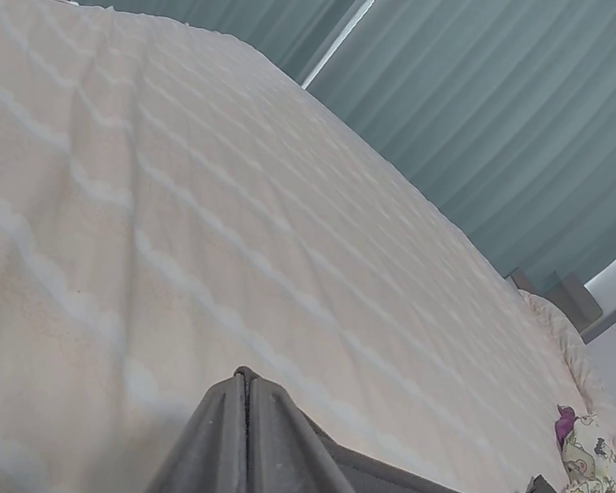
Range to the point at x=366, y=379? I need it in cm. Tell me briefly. Roughly 28 cm.
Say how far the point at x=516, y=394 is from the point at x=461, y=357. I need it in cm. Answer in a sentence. The distance is about 21 cm.
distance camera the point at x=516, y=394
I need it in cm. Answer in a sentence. It's roughly 55 cm from the lens.
